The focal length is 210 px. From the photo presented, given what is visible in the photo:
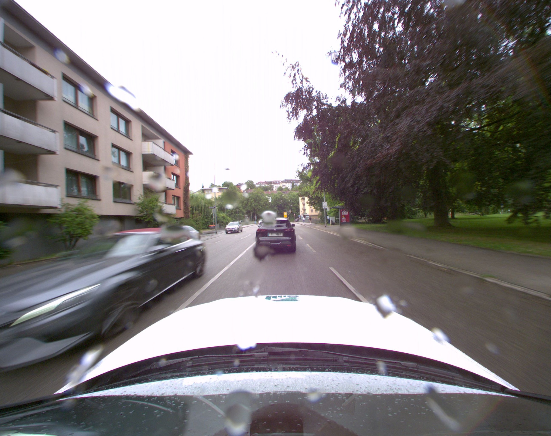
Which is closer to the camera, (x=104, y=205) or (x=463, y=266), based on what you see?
(x=463, y=266)

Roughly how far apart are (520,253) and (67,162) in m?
21.5

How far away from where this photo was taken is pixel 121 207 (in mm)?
16309

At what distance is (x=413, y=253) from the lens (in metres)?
7.84

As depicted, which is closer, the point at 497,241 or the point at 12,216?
the point at 497,241

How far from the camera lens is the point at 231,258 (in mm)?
8198

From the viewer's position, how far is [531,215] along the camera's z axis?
7.98 metres

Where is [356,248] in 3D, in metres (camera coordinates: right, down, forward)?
(3.74, 1.49, 9.98)

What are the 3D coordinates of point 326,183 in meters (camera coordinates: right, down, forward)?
(4.09, -2.88, 18.01)

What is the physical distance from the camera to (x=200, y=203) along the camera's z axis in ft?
133

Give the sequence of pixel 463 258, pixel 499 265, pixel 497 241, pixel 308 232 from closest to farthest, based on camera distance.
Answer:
1. pixel 499 265
2. pixel 463 258
3. pixel 497 241
4. pixel 308 232

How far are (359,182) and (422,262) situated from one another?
314 inches

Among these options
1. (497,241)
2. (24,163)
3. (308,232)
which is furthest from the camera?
(308,232)

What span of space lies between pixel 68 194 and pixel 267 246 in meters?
12.9

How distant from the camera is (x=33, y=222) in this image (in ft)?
34.7

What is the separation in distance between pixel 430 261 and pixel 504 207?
597 cm

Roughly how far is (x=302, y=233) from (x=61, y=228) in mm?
17205

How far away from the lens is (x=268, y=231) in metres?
8.61

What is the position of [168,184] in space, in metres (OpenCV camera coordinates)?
(-11.92, -3.42, 22.26)

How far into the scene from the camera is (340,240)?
13463mm

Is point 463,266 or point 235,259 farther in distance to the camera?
point 235,259

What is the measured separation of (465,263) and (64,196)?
61.7 feet

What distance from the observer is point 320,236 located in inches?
667
